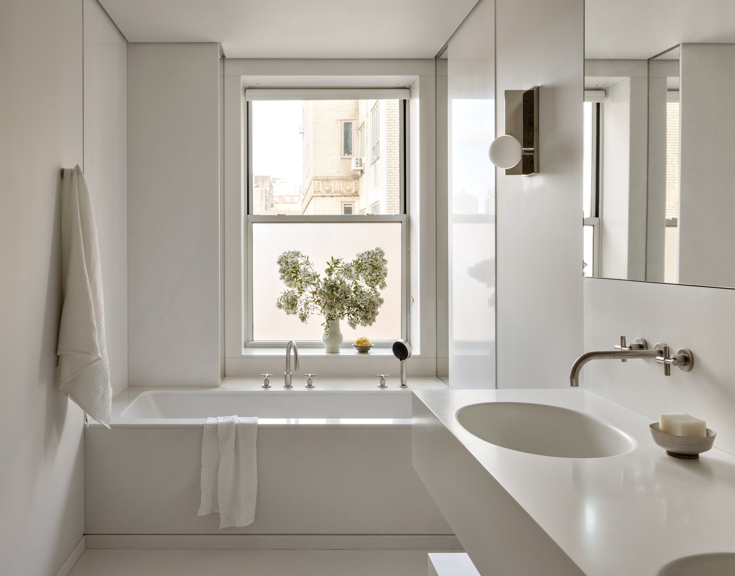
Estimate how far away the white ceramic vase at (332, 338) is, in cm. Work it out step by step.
Edges: (332, 320), (332, 353)
Physical size ≈ 21.9 cm
Size in the image = 353 - 320 = 33 px
Focal length ≈ 550 px
Depth = focal length × physical size / size in the image = 550 × 21.9 / 33 = 365.0 cm
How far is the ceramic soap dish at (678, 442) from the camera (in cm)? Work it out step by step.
Edges: (649, 428), (715, 436)
Physical size ≈ 13.0 cm
Size in the image = √((715 - 649)² + (436 - 428)²) = 66 px
Depth = focal length × physical size / size in the image = 550 × 13.0 / 66 = 108.3 cm
